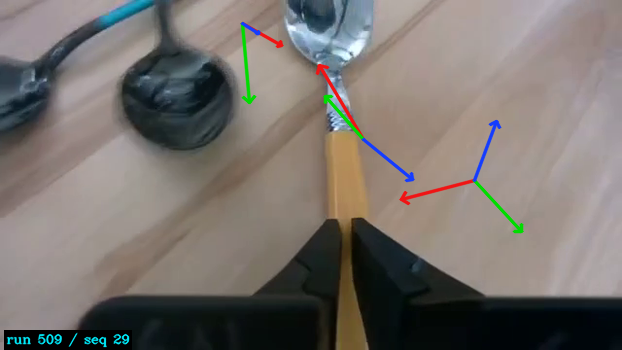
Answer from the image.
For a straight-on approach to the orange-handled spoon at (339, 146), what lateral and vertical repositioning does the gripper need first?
0cm to the left and 3cm up.
